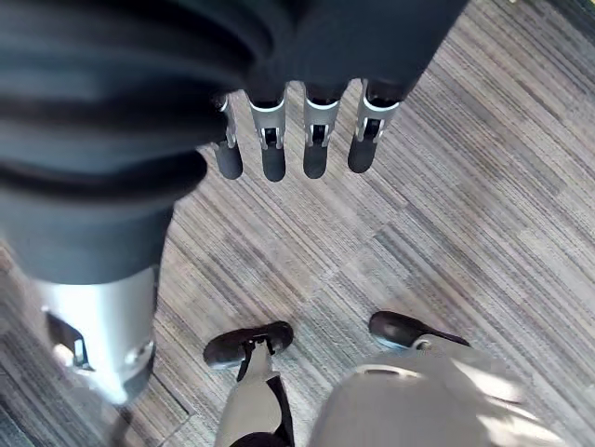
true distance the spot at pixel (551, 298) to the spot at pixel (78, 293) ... 75.3 cm.
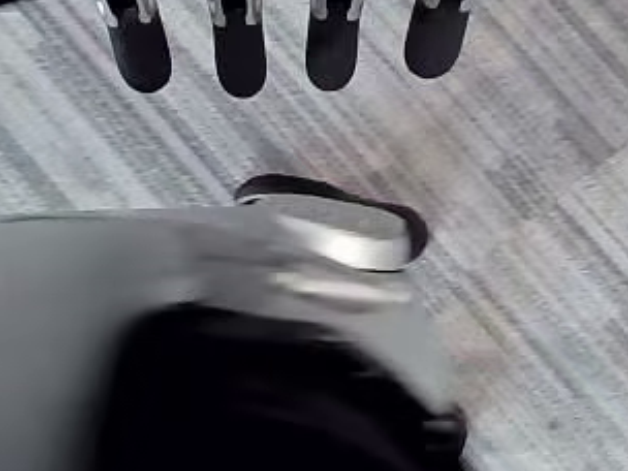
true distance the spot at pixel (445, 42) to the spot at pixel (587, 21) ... 44.7 cm.
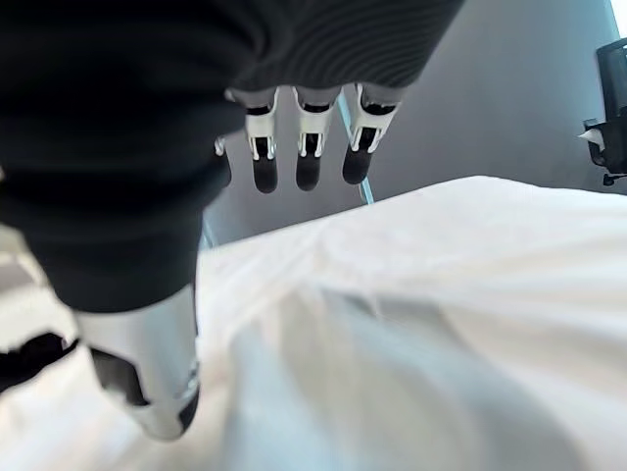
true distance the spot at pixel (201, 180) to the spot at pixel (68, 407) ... 18.2 cm.
